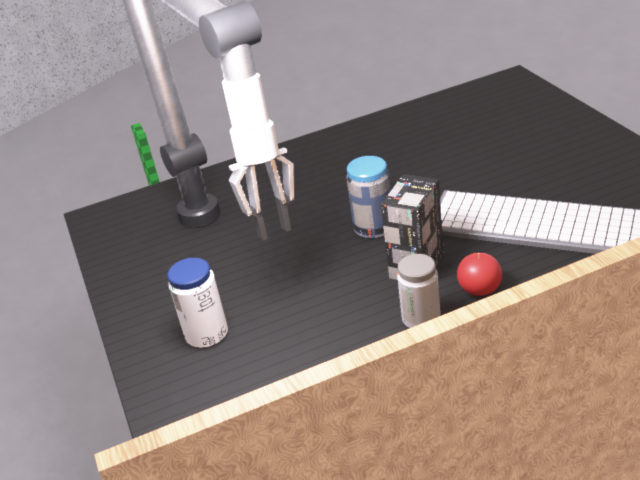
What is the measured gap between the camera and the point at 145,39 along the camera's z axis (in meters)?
1.469

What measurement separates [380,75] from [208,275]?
2.973m

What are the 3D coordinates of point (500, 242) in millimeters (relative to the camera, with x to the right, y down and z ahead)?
(320, 4, 1490)

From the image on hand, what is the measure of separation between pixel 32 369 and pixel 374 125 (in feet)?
4.897

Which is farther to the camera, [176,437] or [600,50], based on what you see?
[600,50]

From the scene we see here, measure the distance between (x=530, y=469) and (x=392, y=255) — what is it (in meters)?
0.552

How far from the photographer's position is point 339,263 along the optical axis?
1.508 m

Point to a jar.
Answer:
(418, 289)

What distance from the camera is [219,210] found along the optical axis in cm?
168.5

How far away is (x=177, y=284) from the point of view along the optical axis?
129.8cm

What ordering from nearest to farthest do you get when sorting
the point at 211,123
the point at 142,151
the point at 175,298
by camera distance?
the point at 175,298 → the point at 142,151 → the point at 211,123

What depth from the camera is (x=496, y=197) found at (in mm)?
1577

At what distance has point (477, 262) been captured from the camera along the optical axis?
1.352 meters

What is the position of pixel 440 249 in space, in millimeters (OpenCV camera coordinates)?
(211, 17, 1470)

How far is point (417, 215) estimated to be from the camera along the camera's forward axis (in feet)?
4.401

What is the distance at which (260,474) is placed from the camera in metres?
0.760

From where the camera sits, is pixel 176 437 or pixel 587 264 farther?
pixel 587 264

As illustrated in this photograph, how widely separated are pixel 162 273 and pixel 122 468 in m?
0.885
